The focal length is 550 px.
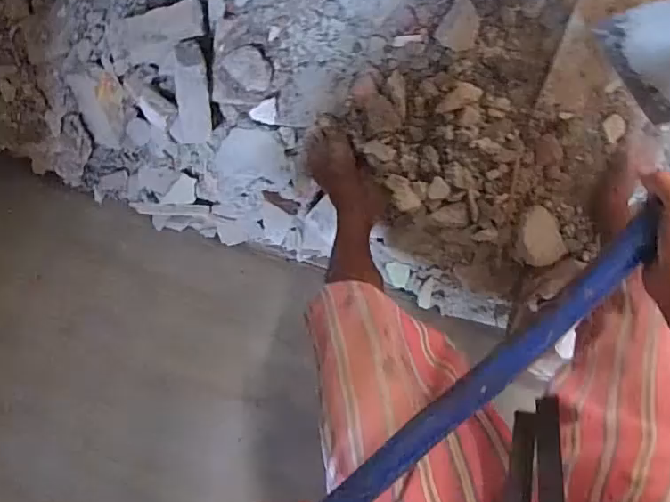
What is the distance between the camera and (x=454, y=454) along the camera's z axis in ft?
1.771

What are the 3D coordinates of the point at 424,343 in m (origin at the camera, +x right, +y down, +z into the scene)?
(0.119, 0.126, 0.730)

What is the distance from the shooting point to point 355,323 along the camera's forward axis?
65.8 cm

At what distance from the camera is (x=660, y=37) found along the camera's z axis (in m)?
0.506

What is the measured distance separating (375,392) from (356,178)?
47.7cm

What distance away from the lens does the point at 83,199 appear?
3.802 feet

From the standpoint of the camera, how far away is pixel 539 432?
47.3cm

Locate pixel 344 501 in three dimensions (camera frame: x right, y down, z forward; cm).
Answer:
(-0.1, 22.2, 44.9)

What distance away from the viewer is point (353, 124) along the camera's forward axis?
3.134ft

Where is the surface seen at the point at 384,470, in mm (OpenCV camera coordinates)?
(35, 188, 441)

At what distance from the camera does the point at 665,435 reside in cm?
46.2

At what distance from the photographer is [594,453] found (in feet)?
1.594

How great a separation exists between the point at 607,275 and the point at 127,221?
3.312 ft

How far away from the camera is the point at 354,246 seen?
0.910 metres

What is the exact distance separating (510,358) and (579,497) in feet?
0.669
